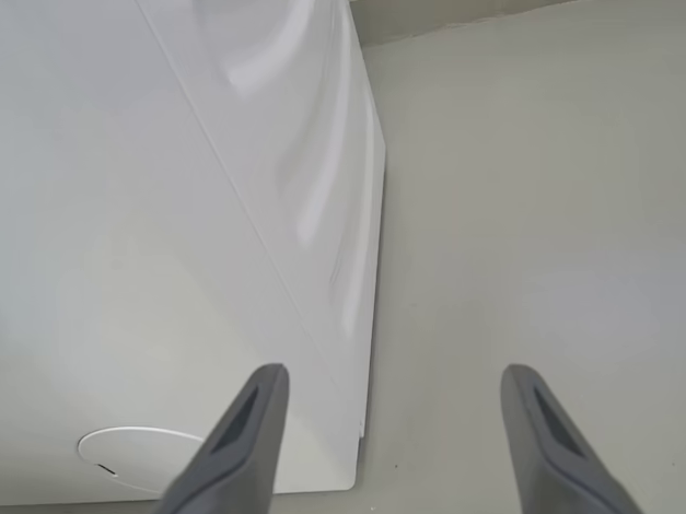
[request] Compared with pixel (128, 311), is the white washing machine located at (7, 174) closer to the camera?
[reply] yes
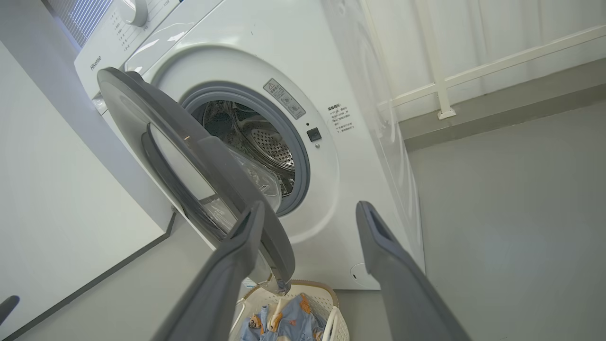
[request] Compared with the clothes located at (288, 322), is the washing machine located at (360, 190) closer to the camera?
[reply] yes
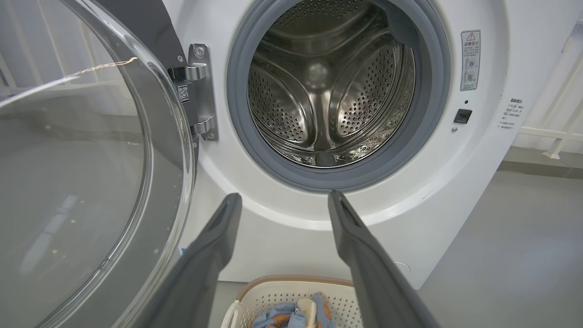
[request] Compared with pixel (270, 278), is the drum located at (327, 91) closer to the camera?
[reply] no
